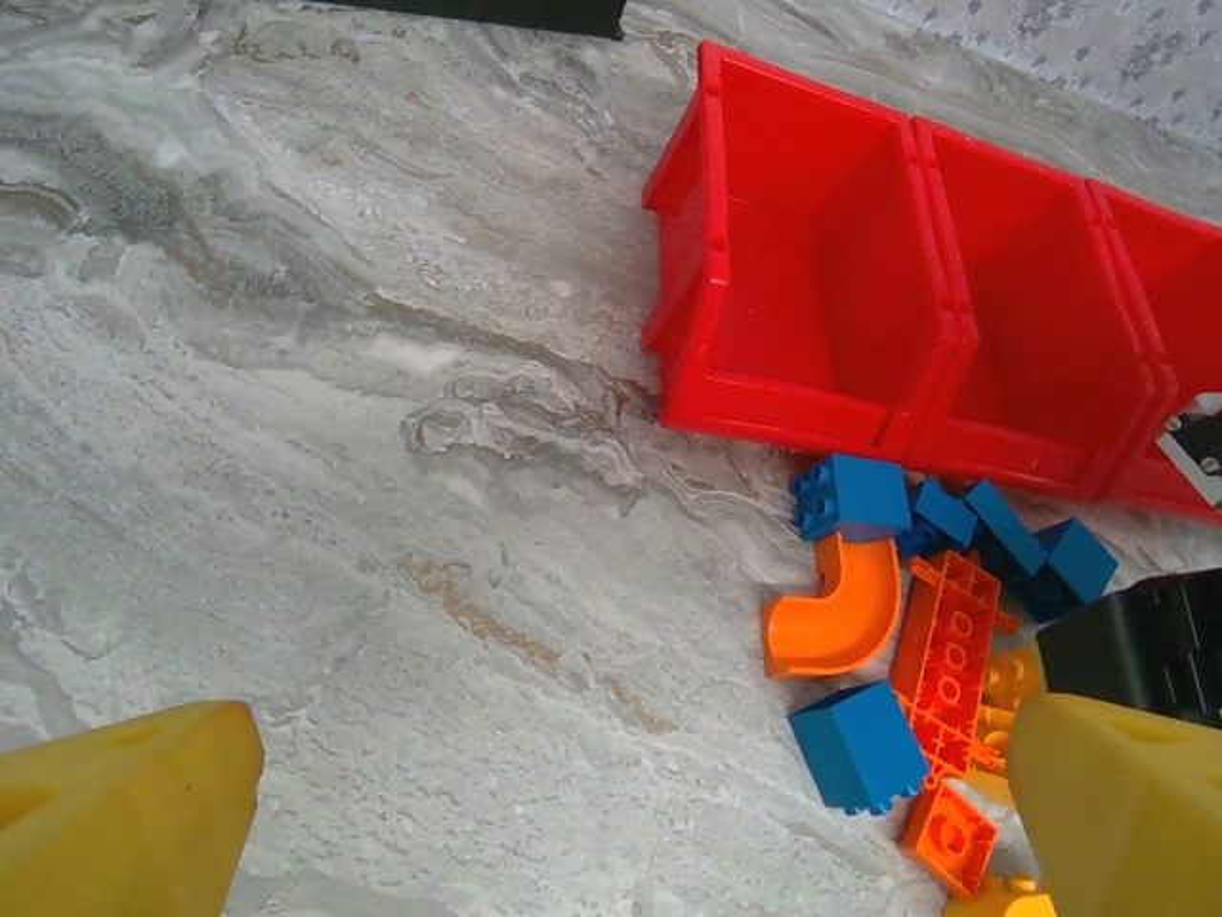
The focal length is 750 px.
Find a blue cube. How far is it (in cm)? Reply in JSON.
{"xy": [1075, 574], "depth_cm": 35.9}
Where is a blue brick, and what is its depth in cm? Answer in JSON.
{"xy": [854, 736], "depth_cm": 28.5}
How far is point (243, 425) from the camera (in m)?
0.283
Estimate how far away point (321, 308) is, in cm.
31.4
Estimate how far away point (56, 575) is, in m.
0.243
